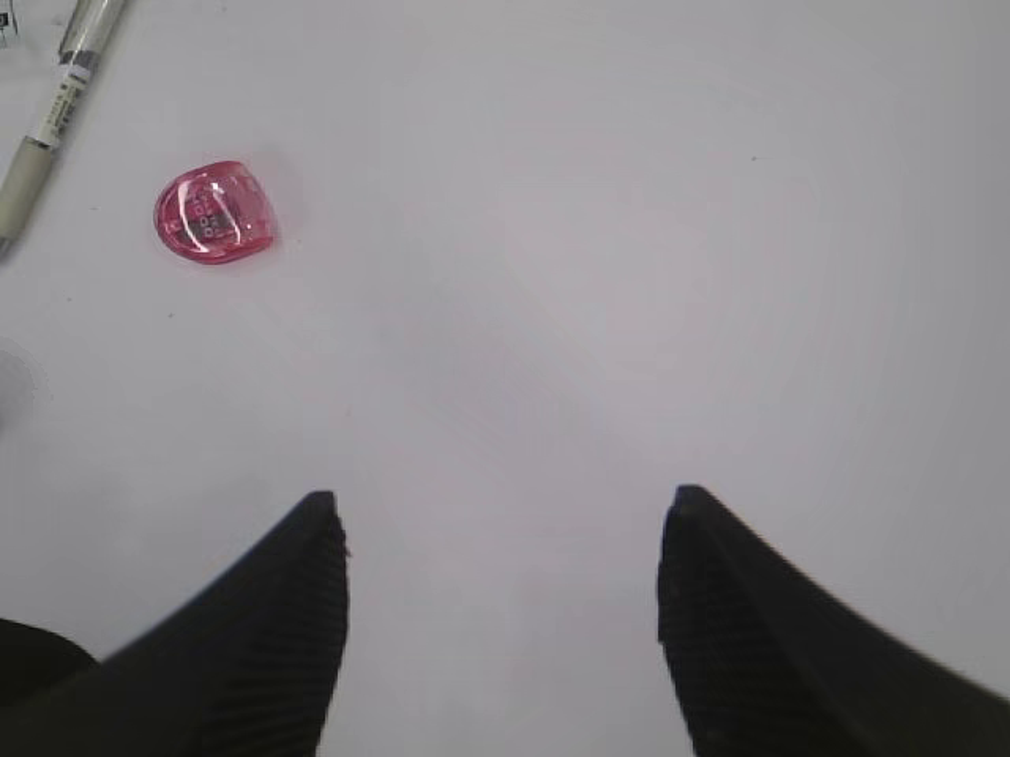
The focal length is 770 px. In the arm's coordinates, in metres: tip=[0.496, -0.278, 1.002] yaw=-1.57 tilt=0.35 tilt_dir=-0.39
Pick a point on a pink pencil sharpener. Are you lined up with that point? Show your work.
Pink pencil sharpener: pixel (212, 213)
Going straight down, the gripper lands at: (422, 354)
Offset right in the picture ≈ -0.081 m
Offset up in the picture ≈ 0.059 m
Picture right, in the arm's axes = (cos(yaw), sin(yaw)) = (cos(-1.57), sin(-1.57)) = (0.001, -1.000)
Picture up, in the arm's axes = (-sin(yaw), cos(yaw)) = (1.000, 0.001)
Move = offset right · picture right + offset up · picture up = -0.081 · (0.001, -1.000) + 0.059 · (1.000, 0.001) = (0.059, 0.081) m
Target = tip + move = (0.496, -0.278) + (0.059, 0.081) = (0.555, -0.197) m
Distance to move = √(0.059² + 0.081²) = 0.100 m
Lined up (within 0.02 m)? 0.100 ≥ 0.02, so no
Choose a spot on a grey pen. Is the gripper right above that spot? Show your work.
Grey pen: pixel (33, 156)
Going straight down, the gripper lands at: (422, 354)
Offset right in the picture ≈ -0.148 m
Offset up in the picture ≈ 0.081 m
Picture right, in the arm's axes = (cos(yaw), sin(yaw)) = (cos(-1.57), sin(-1.57)) = (0.001, -1.000)
Picture up, in the arm's axes = (-sin(yaw), cos(yaw)) = (1.000, 0.001)
Move = offset right · picture right + offset up · picture up = -0.148 · (0.001, -1.000) + 0.081 · (1.000, 0.001) = (0.081, 0.148) m
Target = tip + move = (0.496, -0.278) + (0.081, 0.148) = (0.577, -0.130) m
Distance to move = √(0.081² + 0.148²) = 0.169 m
Lined up (within 0.02 m)? 0.169 ≥ 0.02, so no
